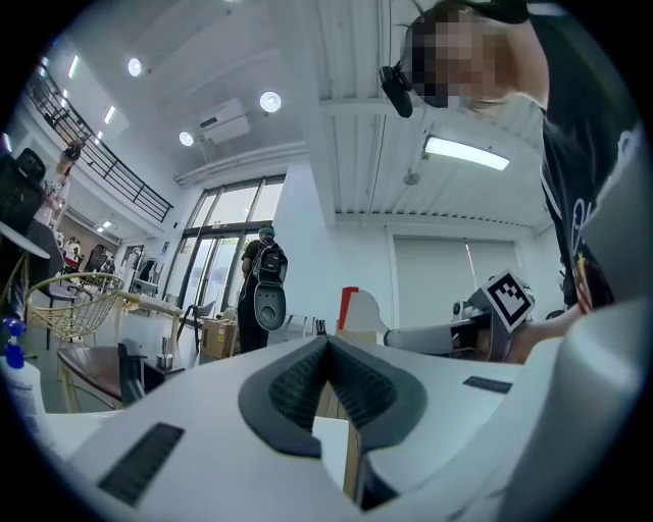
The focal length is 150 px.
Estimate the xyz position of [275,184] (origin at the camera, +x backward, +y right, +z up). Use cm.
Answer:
(-409.1, -142.3, 211.5)

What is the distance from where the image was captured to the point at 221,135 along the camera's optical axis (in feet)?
10.72

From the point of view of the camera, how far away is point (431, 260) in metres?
2.60

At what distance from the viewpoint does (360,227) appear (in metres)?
2.84

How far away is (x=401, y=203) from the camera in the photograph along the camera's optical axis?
8.131 feet

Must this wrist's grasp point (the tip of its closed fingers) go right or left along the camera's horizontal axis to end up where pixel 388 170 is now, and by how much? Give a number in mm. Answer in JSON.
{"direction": "right", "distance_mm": 872}

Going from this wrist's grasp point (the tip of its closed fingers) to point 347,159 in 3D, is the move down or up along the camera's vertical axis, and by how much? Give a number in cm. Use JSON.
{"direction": "up", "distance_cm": 133.6}

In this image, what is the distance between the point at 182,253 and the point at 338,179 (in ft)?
16.06

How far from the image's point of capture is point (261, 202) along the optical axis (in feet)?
12.73

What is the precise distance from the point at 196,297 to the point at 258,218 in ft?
8.23

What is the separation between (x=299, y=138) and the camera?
3.65 m

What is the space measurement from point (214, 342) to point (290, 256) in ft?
5.95

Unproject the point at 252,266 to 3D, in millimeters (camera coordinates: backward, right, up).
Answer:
(-1435, -719, -96)

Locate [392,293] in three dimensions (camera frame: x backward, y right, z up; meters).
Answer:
(-2.344, 1.090, -0.591)

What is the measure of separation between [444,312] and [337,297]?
1.97 m

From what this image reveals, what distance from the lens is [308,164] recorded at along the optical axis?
3.71 m

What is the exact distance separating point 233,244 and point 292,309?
7.798 feet

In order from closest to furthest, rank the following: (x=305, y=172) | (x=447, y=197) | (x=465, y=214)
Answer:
(x=447, y=197)
(x=465, y=214)
(x=305, y=172)

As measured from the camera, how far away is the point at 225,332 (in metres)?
1.70

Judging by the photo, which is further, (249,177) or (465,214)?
(249,177)

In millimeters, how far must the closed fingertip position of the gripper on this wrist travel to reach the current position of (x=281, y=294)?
1414

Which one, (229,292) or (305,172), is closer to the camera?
(229,292)

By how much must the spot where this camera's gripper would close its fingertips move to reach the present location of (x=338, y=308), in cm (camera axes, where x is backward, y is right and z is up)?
(-224.0, 19.7, -76.4)

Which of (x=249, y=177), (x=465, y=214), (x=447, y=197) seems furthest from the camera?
(x=249, y=177)

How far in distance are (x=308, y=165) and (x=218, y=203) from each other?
307.1cm

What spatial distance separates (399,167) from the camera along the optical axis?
5.971 ft

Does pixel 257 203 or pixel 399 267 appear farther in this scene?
pixel 257 203
